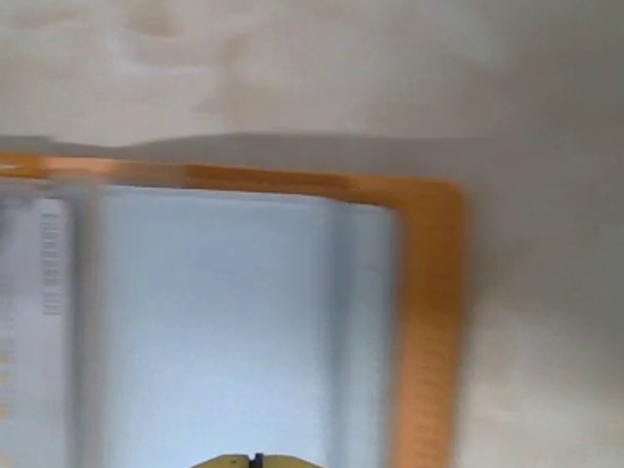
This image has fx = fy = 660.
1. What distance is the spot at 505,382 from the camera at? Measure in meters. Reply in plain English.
The camera is separated from the spot at 505,382 by 0.124 m.
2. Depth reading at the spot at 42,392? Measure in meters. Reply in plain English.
The spot at 42,392 is at a depth of 0.155 m.
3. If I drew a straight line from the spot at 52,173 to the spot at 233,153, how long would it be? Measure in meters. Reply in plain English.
From the spot at 52,173 to the spot at 233,153 it is 0.051 m.
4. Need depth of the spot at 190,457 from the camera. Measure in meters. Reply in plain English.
The spot at 190,457 appears at a camera distance of 0.137 m.
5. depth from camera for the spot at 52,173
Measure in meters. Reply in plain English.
Looking through the camera, the spot at 52,173 is about 0.158 m away.
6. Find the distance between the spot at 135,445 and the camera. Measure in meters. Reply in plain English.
In camera coordinates, the spot at 135,445 has a depth of 0.143 m.
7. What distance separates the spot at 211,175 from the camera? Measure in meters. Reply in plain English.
From where the picture was taken, the spot at 211,175 is about 0.142 m away.
